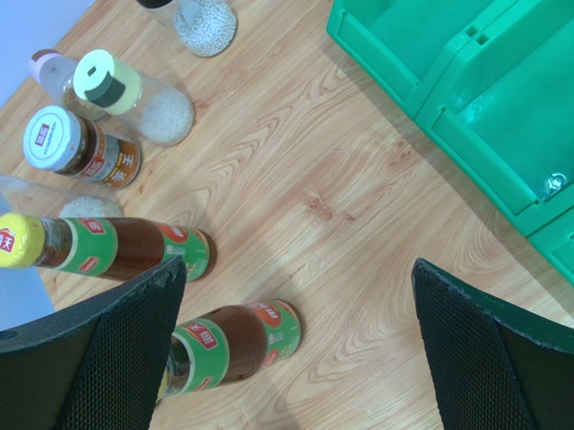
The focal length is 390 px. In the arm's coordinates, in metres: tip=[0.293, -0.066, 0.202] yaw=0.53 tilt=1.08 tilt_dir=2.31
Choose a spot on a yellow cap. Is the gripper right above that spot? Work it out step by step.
Yellow cap: pixel (16, 235)
Spot straight below the gripper: (383, 276)
Gap right in the picture ≈ -0.173 m
Gap up in the picture ≈ 0.018 m
Picture right, in the arm's axes = (cos(yaw), sin(yaw)) = (cos(0.53), sin(0.53)) = (0.863, 0.506)
Picture up, in the arm's axes = (-sin(yaw), cos(yaw)) = (-0.506, 0.863)
Move = gap right × picture right + gap up × picture up = -0.173 × (0.863, 0.506) + 0.018 × (-0.506, 0.863) = (-0.158, -0.072) m
Target = tip + move = (0.293, -0.066) + (-0.158, -0.072) = (0.135, -0.138) m
Length of the move = √((-0.158)² + (-0.072)²) = 0.174 m
Lined up (within 0.02 m)? 0.174 ≥ 0.02, so no
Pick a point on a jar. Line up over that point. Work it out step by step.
Jar: pixel (70, 148)
Spot straight below the gripper: (383, 276)
Gap right in the picture ≈ -0.265 m
Gap up in the picture ≈ 0.113 m
Picture right, in the arm's axes = (cos(yaw), sin(yaw)) = (cos(0.53), sin(0.53)) = (0.863, 0.506)
Picture up, in the arm's axes = (-sin(yaw), cos(yaw)) = (-0.506, 0.863)
Move = gap right × picture right + gap up × picture up = -0.265 × (0.863, 0.506) + 0.113 × (-0.506, 0.863) = (-0.286, -0.037) m
Target = tip + move = (0.293, -0.066) + (-0.286, -0.037) = (0.007, -0.103) m
Length of the move = √((-0.286)² + (-0.037)²) = 0.288 m
Lined up before moving (within 0.02 m)? 0.288 ≥ 0.02, so no
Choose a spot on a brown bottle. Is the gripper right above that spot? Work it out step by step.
Brown bottle: pixel (231, 342)
Spot straight below the gripper: (383, 276)
Gap right in the picture ≈ -0.072 m
Gap up in the picture ≈ -0.042 m
Picture right, in the arm's axes = (cos(yaw), sin(yaw)) = (cos(0.53), sin(0.53)) = (0.863, 0.506)
Picture up, in the arm's axes = (-sin(yaw), cos(yaw)) = (-0.506, 0.863)
Move = gap right × picture right + gap up × picture up = -0.072 × (0.863, 0.506) + (-0.042) × (-0.506, 0.863) = (-0.041, -0.073) m
Target = tip + move = (0.293, -0.066) + (-0.041, -0.073) = (0.252, -0.139) m
Length of the move = √((-0.041)² + (-0.073)²) = 0.084 m
Lined up (within 0.02 m)? 0.084 ≥ 0.02, so no
